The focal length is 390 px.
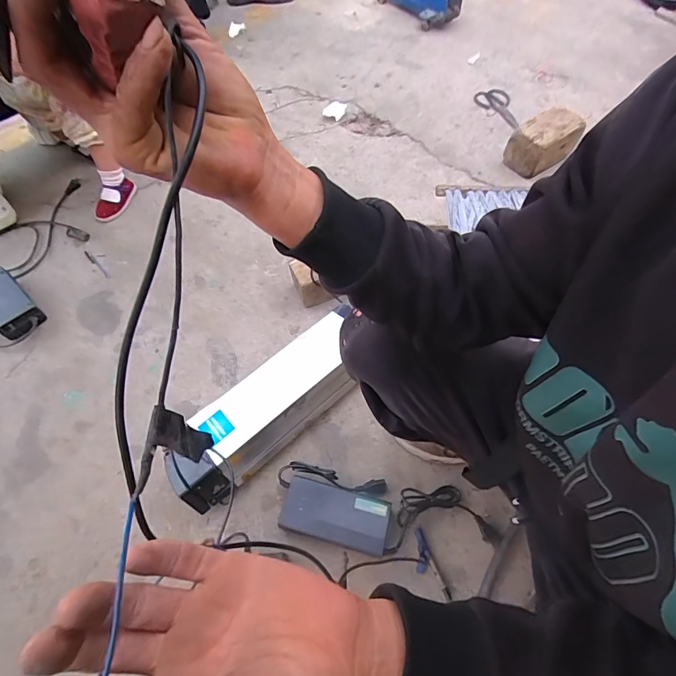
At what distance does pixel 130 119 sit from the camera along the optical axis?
18.9 cm

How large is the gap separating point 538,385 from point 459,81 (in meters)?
1.494

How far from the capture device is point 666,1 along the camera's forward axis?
1.648 m

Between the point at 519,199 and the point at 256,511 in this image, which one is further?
the point at 519,199

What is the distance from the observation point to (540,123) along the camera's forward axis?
1087mm

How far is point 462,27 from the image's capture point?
63.29 inches

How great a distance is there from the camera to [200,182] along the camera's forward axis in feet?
0.730

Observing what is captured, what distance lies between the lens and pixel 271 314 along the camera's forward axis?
95.1 centimetres

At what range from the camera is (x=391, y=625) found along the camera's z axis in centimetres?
22.1

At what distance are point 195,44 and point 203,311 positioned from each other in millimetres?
774

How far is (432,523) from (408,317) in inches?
20.19

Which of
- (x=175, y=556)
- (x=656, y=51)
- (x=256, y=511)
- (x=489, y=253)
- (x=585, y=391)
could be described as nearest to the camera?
(x=175, y=556)

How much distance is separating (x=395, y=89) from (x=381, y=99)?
3.39 inches

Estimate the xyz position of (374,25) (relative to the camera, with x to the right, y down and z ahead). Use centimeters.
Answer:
(15.9, -136.8, 171.5)

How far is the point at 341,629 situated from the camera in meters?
0.203

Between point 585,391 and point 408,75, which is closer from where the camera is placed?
point 585,391

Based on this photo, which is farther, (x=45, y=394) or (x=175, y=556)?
(x=45, y=394)

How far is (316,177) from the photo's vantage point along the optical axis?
27.6cm

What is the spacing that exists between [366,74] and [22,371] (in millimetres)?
1456

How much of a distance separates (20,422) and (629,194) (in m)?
1.032

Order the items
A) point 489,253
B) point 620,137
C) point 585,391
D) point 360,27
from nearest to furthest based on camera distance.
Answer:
point 620,137
point 585,391
point 489,253
point 360,27

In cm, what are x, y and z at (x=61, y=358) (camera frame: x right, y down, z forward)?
(-62.0, 4.5, 87.8)

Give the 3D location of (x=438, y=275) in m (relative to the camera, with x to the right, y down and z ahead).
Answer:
(0.083, -0.052, 0.323)
